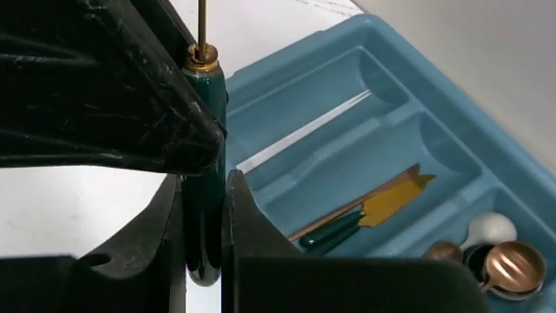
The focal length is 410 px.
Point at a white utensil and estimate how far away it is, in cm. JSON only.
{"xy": [491, 227], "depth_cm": 45.7}
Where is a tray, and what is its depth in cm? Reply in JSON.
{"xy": [402, 115], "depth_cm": 51.4}
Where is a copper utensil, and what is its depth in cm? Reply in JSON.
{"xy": [515, 268], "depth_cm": 41.7}
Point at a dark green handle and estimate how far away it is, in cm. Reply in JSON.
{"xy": [316, 237], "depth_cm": 47.6}
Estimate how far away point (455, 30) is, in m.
0.55
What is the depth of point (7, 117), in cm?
8.2
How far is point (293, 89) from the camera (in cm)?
54.9
